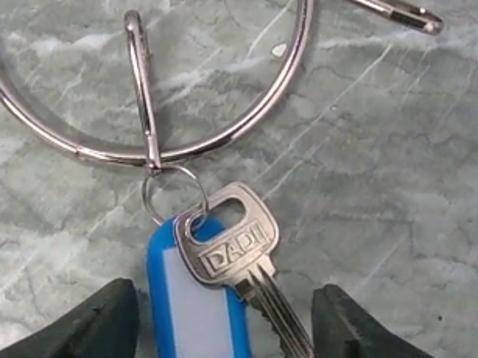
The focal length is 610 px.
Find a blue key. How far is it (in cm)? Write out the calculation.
Pixel: (200, 322)
Edges: (155, 322), (244, 310)
Apparent size = sqrt((244 - 155)^2 + (322 - 310)^2) = 90 px
True size: about 2.2 cm
Depth = focal length * true size / apparent size = 610 * 2.2 / 90 = 14.9 cm
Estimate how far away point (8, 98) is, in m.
0.147
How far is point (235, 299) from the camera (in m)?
0.153
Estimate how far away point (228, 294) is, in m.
0.153
